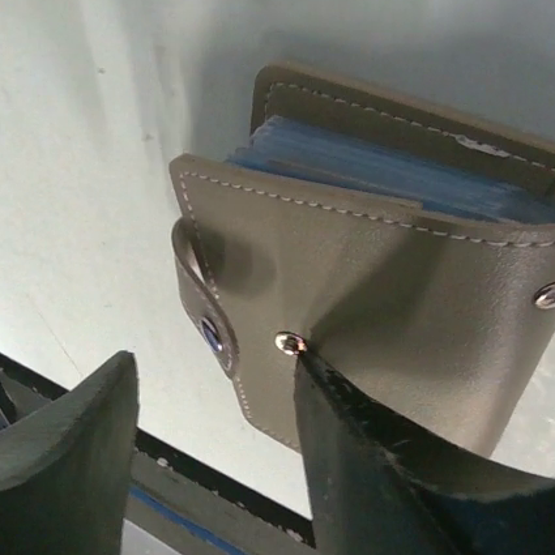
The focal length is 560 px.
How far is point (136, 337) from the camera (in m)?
0.22
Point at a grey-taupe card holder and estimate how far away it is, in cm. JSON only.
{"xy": [423, 294], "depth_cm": 10.5}
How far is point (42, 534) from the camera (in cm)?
6.8
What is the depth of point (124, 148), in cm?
15.5
